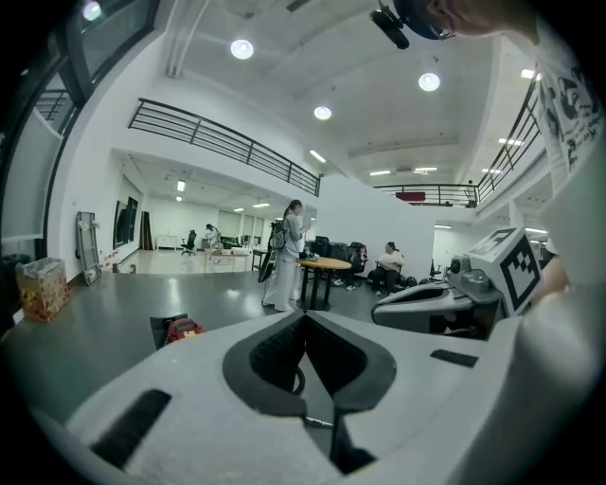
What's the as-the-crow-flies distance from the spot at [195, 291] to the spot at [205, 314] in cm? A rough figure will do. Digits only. 86
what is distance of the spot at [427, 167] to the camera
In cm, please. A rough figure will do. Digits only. 586
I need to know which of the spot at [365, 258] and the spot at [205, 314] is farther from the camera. spot at [365, 258]
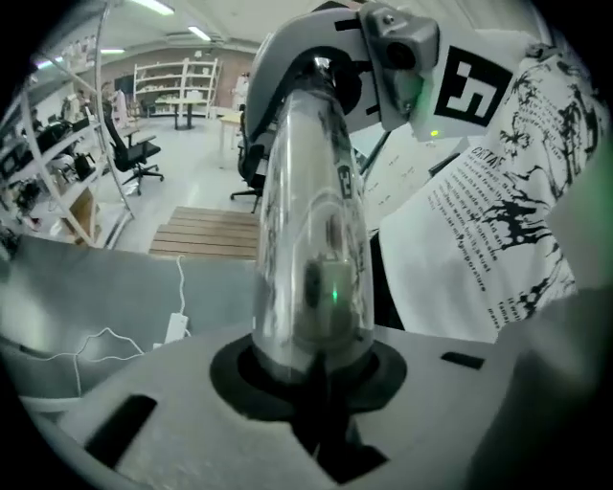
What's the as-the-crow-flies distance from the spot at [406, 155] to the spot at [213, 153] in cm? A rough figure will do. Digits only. 321
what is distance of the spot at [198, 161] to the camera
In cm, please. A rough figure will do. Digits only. 195
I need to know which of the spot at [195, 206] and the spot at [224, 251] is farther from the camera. spot at [195, 206]
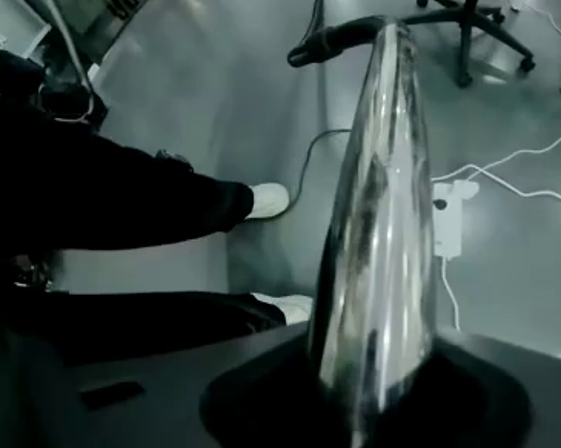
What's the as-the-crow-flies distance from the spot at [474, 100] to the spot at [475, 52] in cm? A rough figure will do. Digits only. 34
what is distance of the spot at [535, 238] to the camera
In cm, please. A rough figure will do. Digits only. 43
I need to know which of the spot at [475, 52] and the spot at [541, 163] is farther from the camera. spot at [475, 52]
